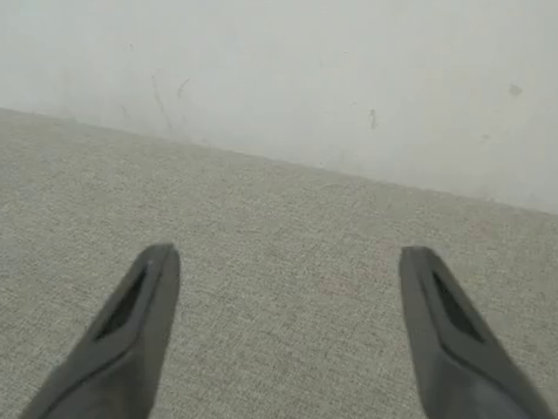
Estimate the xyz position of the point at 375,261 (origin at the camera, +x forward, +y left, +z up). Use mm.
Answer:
(341, -57, -30)

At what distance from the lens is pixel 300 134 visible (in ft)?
1.97

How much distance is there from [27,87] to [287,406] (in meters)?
0.66

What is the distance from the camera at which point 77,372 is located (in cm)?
8.0

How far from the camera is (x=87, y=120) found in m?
0.75

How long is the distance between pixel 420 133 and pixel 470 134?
0.05 metres

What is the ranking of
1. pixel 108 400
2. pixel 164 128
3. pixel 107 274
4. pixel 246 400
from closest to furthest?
1. pixel 108 400
2. pixel 246 400
3. pixel 107 274
4. pixel 164 128

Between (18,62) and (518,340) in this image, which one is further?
(18,62)

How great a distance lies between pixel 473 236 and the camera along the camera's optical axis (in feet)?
1.20

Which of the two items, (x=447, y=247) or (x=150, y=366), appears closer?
(x=150, y=366)

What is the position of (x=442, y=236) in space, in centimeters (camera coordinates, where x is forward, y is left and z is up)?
(36.7, -10.4, -1.7)

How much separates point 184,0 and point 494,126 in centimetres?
32.5

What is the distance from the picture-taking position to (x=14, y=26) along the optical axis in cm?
71.7

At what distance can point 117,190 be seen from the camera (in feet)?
1.38

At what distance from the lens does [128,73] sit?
669mm

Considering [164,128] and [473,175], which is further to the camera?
[164,128]

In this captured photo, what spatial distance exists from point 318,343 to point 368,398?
38 mm

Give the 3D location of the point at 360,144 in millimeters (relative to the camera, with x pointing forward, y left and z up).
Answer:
(573, -81, 64)

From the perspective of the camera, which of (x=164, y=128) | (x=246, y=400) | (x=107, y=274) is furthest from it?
(x=164, y=128)

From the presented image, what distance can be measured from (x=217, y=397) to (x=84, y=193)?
21.8 centimetres

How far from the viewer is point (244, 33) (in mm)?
567

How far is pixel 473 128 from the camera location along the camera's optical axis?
1.668ft

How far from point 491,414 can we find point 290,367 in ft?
0.67
